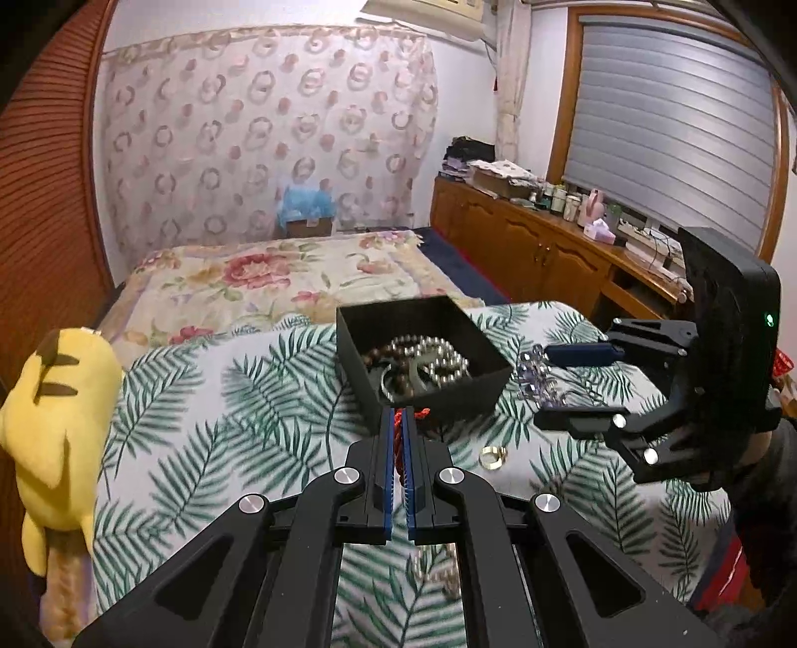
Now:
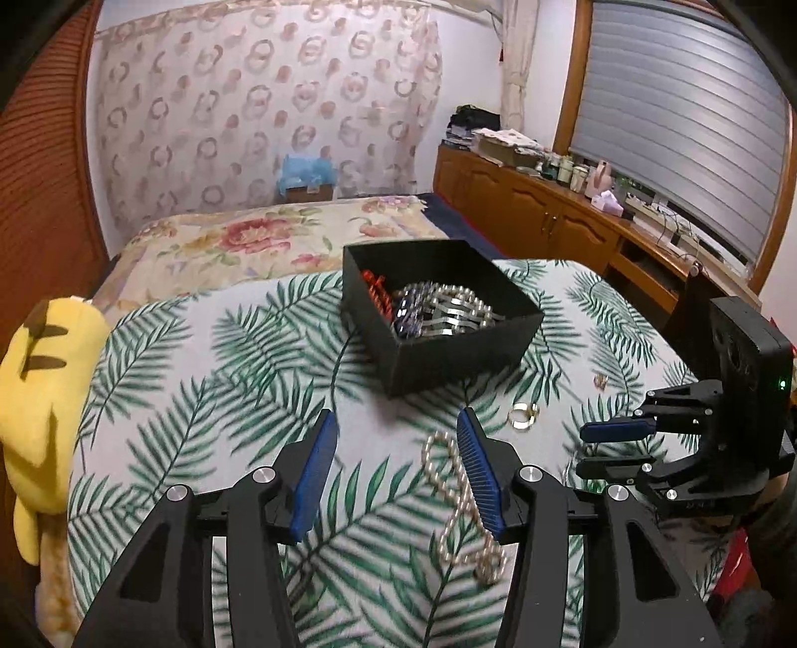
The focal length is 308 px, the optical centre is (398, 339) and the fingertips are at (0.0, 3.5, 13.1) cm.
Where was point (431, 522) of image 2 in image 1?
[408, 546]
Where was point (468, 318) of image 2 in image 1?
[447, 368]
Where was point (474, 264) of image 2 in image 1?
[455, 317]
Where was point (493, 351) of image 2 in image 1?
[468, 400]
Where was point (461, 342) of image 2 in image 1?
[438, 393]
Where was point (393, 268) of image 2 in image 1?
[380, 323]
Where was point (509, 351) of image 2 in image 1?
[482, 399]
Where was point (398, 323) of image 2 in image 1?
[385, 376]
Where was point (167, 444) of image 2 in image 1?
[185, 478]
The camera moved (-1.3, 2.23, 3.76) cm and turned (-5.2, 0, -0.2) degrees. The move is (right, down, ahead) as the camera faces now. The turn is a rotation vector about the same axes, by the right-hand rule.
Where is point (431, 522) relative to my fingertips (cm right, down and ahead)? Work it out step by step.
Same point in image 1: (408, 546)
Lens distortion: too large to triangulate
Depth: about 15.5 cm
Right of the camera: about 1.9 cm
Down from the camera: about 10.6 cm
From the fingertips = (right, down, depth) - fingertips = (1.9, 10.6, 15.5) - (0.0, 3.5, 13.1) = (1.9, 7.1, 2.4) cm
Would closing now pinch that exact spot? no
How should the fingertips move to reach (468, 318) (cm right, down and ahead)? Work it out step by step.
Same point in image 1: (447, 368)
Lens distortion: too large to triangulate
Depth: about 27.1 cm
Right of the camera: about 6.3 cm
Down from the camera: about -1.9 cm
From the fingertips = (right, down, depth) - fingertips = (6.3, -1.9, 27.1) - (0.0, 3.5, 13.1) = (6.3, -5.4, 14.0) cm
Would closing now pinch that exact spot? no
